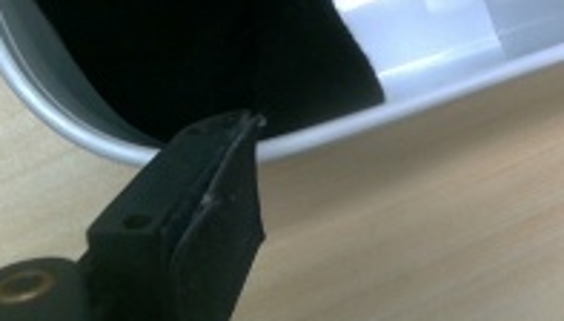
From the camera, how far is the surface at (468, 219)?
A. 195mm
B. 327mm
A.
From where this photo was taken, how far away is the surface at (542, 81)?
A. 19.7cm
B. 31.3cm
A.
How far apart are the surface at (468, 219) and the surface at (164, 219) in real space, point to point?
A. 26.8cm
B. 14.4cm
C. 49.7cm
B.
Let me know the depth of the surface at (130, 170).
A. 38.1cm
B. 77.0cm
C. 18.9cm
C.
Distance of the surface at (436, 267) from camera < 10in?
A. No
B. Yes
B.
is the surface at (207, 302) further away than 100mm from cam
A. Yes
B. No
B.
